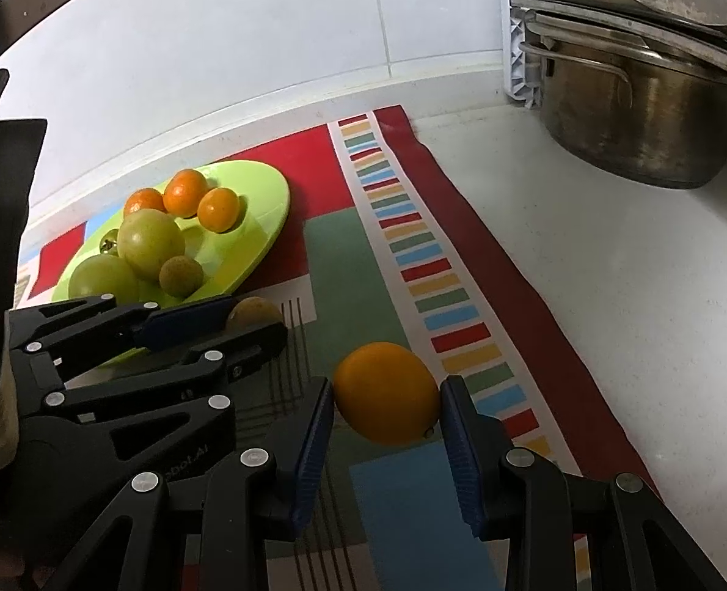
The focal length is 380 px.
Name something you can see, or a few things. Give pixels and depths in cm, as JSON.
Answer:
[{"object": "orange", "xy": [385, 392], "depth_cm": 11.0}, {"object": "tabletop", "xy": [656, 293], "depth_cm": 16.0}]

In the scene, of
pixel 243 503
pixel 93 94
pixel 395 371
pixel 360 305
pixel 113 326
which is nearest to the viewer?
pixel 243 503

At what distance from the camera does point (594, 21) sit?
0.176 meters

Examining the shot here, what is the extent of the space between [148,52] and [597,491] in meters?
0.421

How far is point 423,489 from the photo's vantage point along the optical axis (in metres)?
0.126

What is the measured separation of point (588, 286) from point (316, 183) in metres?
0.212

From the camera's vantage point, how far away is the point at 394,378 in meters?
0.111

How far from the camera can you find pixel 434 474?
0.424ft

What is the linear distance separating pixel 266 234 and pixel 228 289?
0.046 meters

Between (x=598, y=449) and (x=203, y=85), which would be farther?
(x=203, y=85)

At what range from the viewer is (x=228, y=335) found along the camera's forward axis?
0.146 metres

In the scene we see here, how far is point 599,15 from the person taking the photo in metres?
0.168

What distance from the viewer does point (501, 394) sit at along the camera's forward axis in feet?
0.476

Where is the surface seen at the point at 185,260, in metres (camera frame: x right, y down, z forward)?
(-0.108, -0.020, 0.210)

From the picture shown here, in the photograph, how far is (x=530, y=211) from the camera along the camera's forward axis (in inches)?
8.79

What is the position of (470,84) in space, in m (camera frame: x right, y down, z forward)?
(0.109, -0.219, 0.334)

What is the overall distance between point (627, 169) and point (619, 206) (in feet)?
0.145

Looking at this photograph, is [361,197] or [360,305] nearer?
[360,305]
